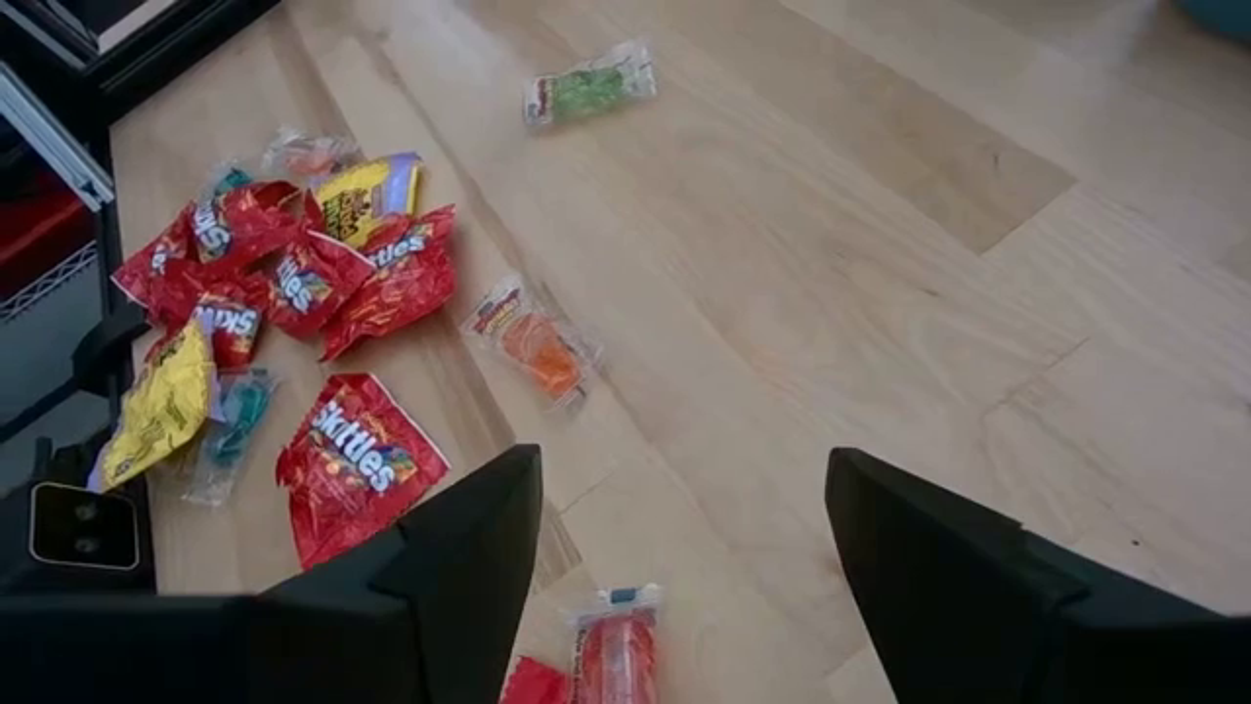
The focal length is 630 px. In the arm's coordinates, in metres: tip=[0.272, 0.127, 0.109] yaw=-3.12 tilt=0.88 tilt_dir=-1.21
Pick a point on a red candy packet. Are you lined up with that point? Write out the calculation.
Red candy packet: pixel (362, 462)
Going straight down, the gripper lands at: (795, 559)
Gap right in the image ≈ -0.176 m
Gap up in the image ≈ 0.047 m
Image right, in the arm's axes = (cos(yaw), sin(yaw)) = (cos(-3.12), sin(-3.12)) = (-1.000, -0.022)
Image up, in the arm's axes = (-sin(yaw), cos(yaw)) = (0.022, -1.000)
Move = gap right * image right + gap up * image up = -0.176 * (-1.000, -0.022) + 0.047 * (0.022, -1.000) = (0.177, -0.043) m
Target = tip + move = (0.272, 0.127) + (0.177, -0.043) = (0.449, 0.084) m
Distance to move = sqrt(0.177^2 + (-0.043)^2) = 0.182 m
Lined up (within 0.02 m)? 0.182 >= 0.02, so no
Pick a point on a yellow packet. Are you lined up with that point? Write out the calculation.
Yellow packet: pixel (167, 403)
Going straight down, the gripper lands at: (795, 559)
Gap right in the image ≈ -0.289 m
Gap up in the image ≈ 0.083 m
Image right, in the arm's axes = (cos(yaw), sin(yaw)) = (cos(-3.12), sin(-3.12)) = (-1.000, -0.022)
Image up, in the arm's axes = (-sin(yaw), cos(yaw)) = (0.022, -1.000)
Move = gap right * image right + gap up * image up = -0.289 * (-1.000, -0.022) + 0.083 * (0.022, -1.000) = (0.291, -0.077) m
Target = tip + move = (0.272, 0.127) + (0.291, -0.077) = (0.563, 0.050) m
Distance to move = sqrt(0.291^2 + (-0.077)^2) = 0.301 m
Lined up (within 0.02 m)? 0.301 >= 0.02, so no
